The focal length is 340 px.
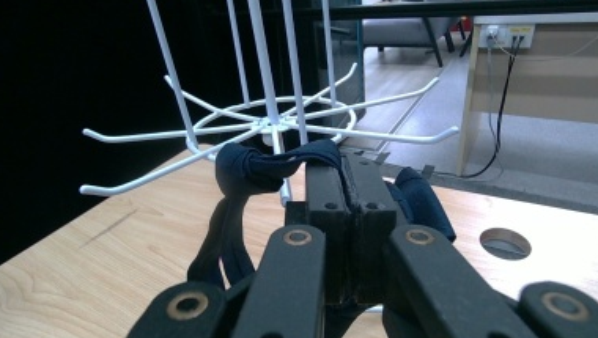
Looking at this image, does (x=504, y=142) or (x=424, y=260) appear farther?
(x=504, y=142)

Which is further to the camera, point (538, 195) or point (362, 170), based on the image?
point (538, 195)

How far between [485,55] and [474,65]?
48 mm

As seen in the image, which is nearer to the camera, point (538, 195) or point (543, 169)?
point (538, 195)

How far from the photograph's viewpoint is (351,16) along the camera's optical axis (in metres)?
1.044

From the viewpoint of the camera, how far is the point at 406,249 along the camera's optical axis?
0.221ft

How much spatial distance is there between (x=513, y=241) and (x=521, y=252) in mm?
16

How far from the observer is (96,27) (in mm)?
888

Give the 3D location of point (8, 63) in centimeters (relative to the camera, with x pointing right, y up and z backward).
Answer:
(-62.2, 22.7, -75.0)

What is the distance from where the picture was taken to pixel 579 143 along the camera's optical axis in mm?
1616

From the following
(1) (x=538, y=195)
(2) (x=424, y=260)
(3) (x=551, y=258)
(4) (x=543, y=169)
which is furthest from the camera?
(4) (x=543, y=169)

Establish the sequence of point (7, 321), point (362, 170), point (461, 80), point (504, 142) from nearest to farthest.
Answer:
point (362, 170) < point (7, 321) < point (504, 142) < point (461, 80)

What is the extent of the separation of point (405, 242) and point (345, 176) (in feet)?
0.127

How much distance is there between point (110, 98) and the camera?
0.948m

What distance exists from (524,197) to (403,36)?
6.388 ft

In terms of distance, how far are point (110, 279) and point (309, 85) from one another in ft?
4.028

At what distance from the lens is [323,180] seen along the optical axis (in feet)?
0.320

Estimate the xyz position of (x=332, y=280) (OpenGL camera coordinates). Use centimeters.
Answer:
(0.8, -2.8, -8.5)

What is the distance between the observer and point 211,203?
496 millimetres

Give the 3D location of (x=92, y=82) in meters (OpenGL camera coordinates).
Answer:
(-0.535, 0.224, -0.897)

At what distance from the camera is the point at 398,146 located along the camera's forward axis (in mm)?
1847

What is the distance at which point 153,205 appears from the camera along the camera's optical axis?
20.27 inches

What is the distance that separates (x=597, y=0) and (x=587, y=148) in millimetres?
1100
